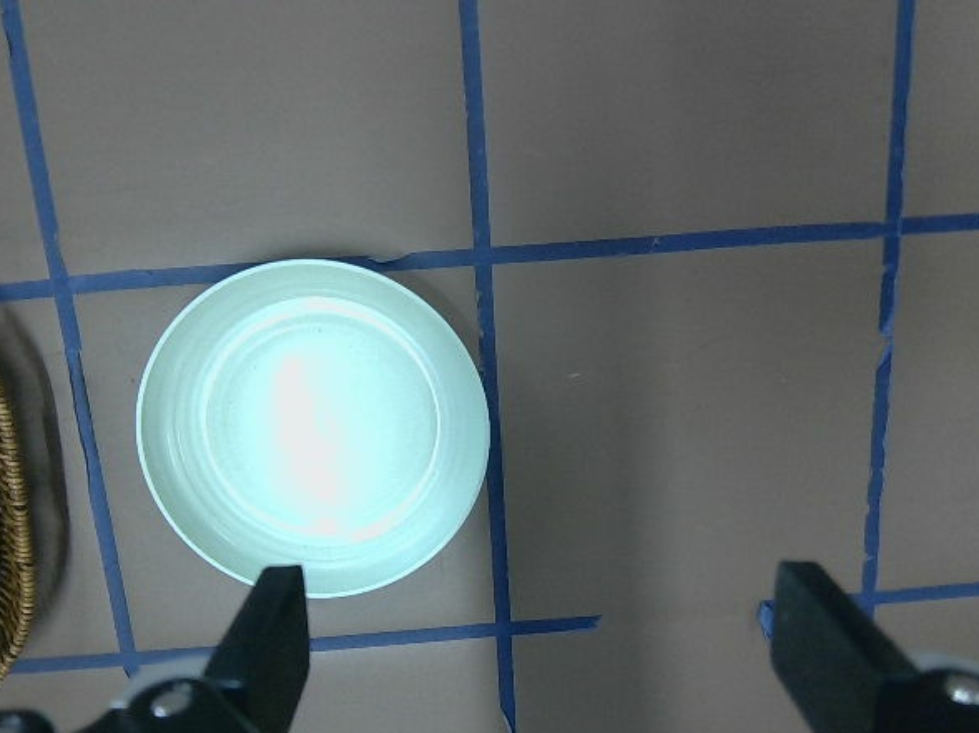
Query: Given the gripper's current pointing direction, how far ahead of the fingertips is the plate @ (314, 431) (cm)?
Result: 29.2 cm
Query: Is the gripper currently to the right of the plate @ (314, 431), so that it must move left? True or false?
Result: true
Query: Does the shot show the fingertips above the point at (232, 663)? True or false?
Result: true
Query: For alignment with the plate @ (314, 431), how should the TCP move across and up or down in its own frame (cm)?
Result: left 11.6 cm, down 4.3 cm
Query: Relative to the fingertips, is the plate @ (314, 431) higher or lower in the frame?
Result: higher
